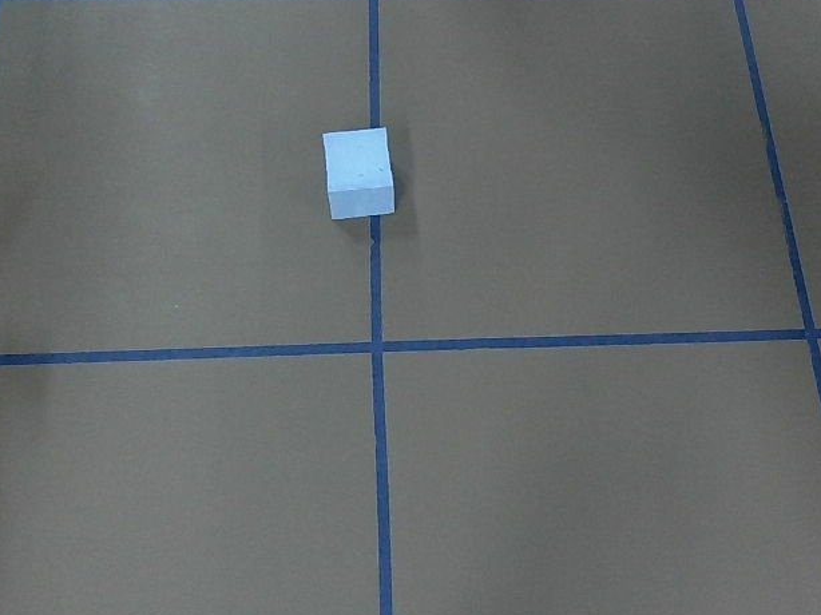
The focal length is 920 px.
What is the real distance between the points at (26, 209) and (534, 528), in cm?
55.3
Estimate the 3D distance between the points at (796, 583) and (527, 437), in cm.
24.7
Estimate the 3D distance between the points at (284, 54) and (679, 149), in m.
0.418
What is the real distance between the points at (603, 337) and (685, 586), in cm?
22.0
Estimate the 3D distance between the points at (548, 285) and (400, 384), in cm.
16.9
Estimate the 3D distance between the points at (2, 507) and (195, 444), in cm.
16.1
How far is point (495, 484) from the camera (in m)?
0.788
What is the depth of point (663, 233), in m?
0.890
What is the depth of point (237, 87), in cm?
93.8
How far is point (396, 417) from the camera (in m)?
0.809
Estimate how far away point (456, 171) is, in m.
0.910
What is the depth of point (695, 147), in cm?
93.5
